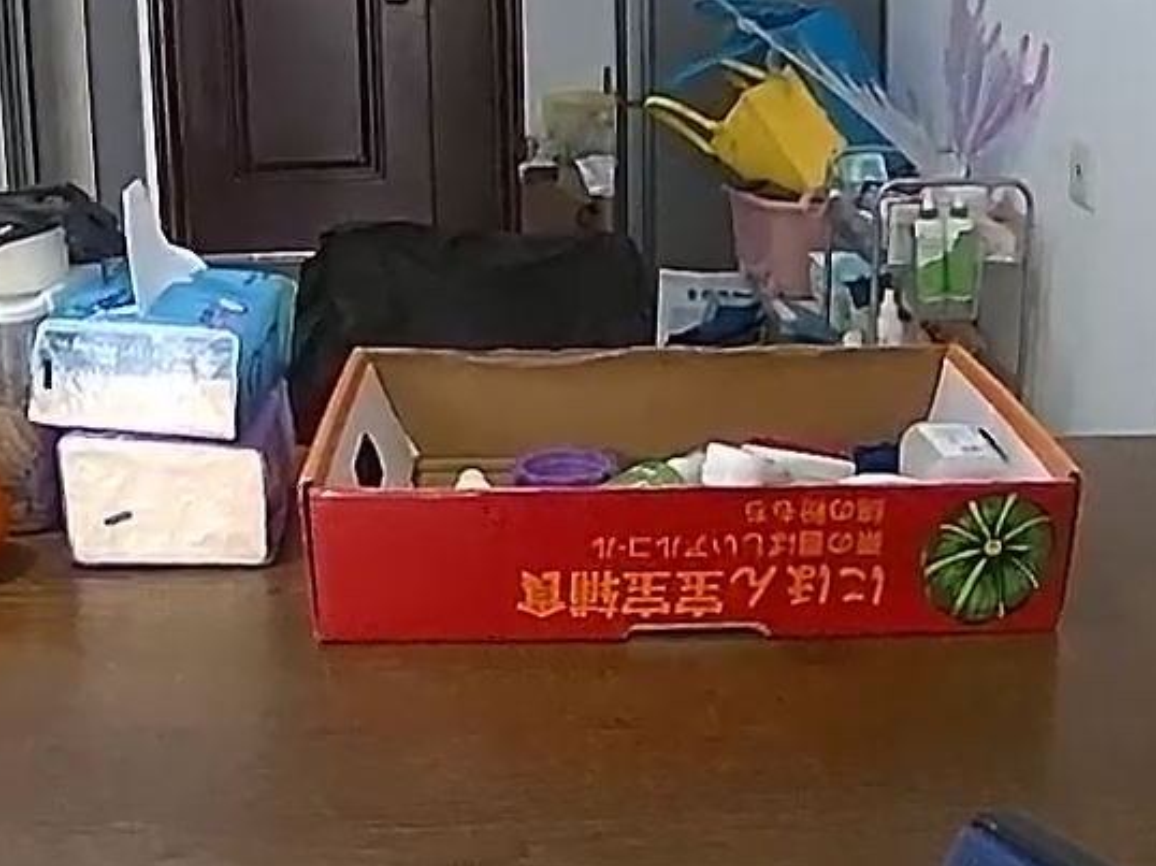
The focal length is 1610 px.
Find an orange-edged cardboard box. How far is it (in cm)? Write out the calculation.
Position in the image: (405, 555)
Endpoints: (306, 499), (1079, 488)
Size in pixels = √((1079 - 306)² + (499 - 488)²) = 773 px
Real size ≈ 32.2 cm
Distance from the camera = focal length × real size / size in pixels = 1610 × 32.2 / 773 = 67.1 cm
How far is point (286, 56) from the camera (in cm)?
494.4
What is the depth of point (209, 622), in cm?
69.7
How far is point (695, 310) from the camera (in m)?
3.186
